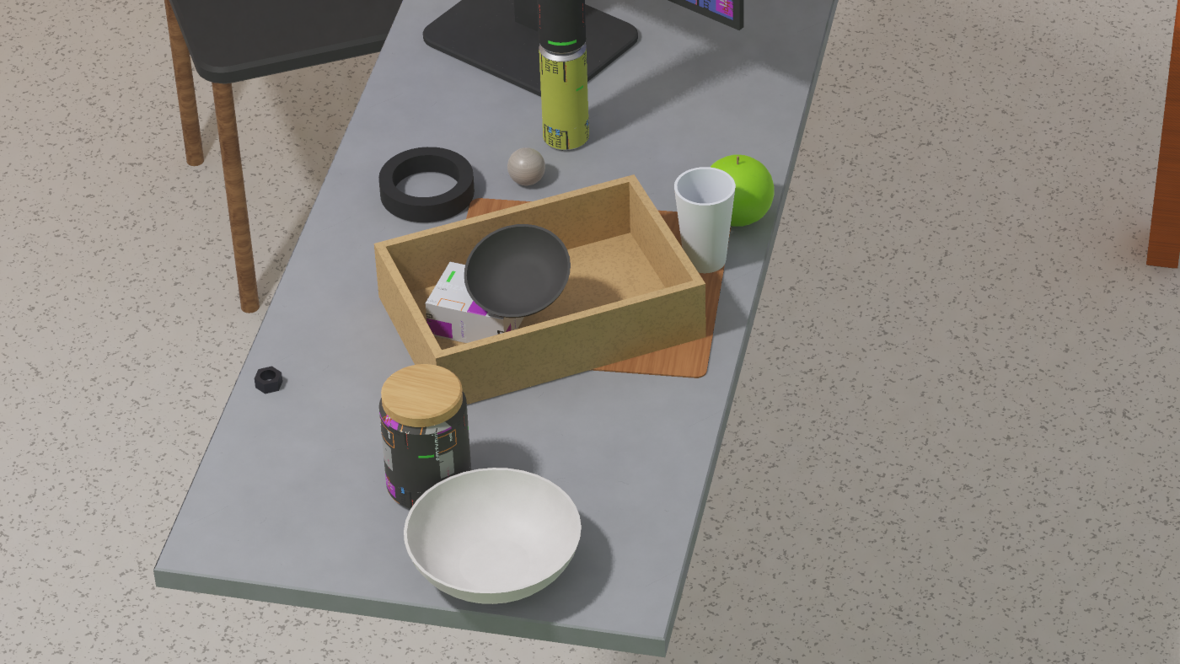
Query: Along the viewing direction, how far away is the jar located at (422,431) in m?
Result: 3.11m.
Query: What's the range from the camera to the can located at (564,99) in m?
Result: 3.57m.
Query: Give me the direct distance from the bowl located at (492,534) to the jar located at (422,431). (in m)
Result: 0.13m.
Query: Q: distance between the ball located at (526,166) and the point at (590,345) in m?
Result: 0.31m.
